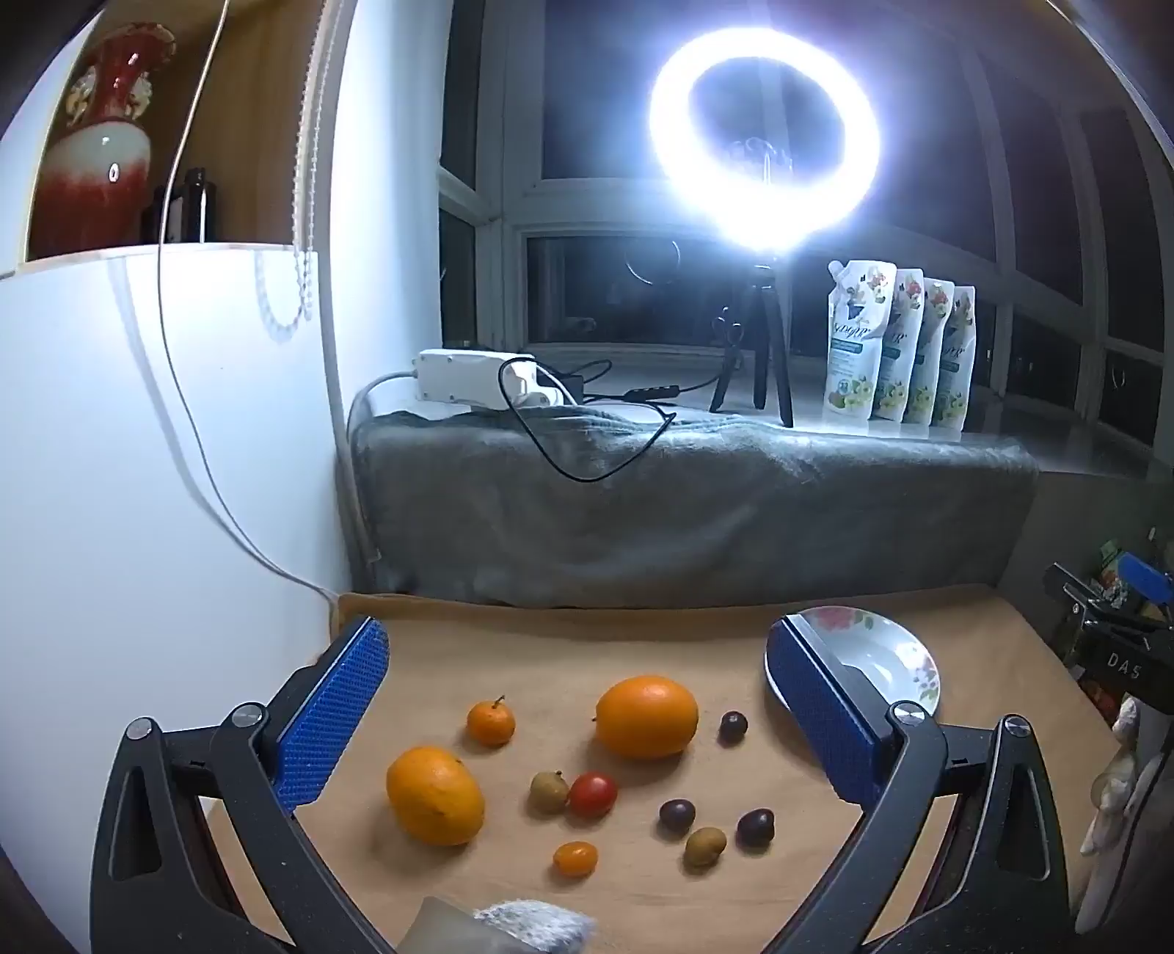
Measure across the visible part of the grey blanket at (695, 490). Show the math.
Real span ≈ 18.7 cm
Edge pixels: (695, 412), (695, 606)
Span in pixels = 606 - 412 = 194 px
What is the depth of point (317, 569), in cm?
38.1
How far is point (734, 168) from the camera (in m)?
0.382
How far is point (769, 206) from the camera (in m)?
0.389
